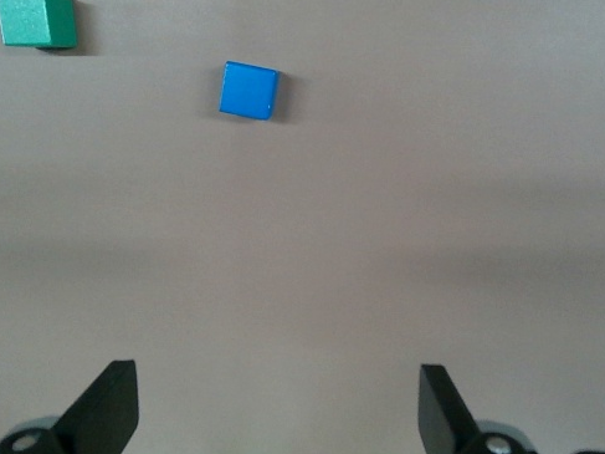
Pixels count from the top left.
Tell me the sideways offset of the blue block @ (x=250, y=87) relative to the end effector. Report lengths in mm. 49 mm to the left.
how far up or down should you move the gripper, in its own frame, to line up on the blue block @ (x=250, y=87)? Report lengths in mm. 134 mm up.
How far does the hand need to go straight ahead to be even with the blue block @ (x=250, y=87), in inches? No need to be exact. 13 in.
